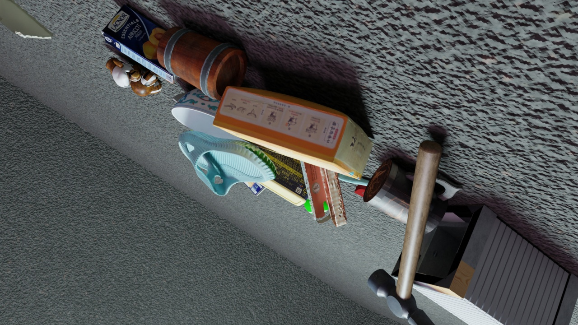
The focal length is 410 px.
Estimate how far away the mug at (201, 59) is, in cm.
62.8
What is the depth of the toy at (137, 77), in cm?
89.7
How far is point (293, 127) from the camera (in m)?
0.574
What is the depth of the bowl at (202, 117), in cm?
72.1
